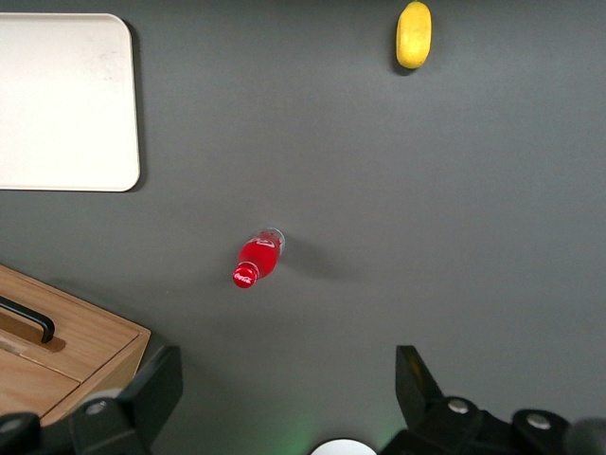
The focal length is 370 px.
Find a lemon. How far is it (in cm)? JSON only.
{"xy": [414, 34], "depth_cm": 50.5}
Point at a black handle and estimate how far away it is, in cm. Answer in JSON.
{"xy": [31, 314], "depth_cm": 53.0}
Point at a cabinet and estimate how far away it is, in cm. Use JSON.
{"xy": [76, 346], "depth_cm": 54.3}
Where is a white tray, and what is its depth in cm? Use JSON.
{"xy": [66, 100], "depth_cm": 58.7}
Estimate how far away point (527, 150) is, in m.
0.575
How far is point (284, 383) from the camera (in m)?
0.661
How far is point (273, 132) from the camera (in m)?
0.584
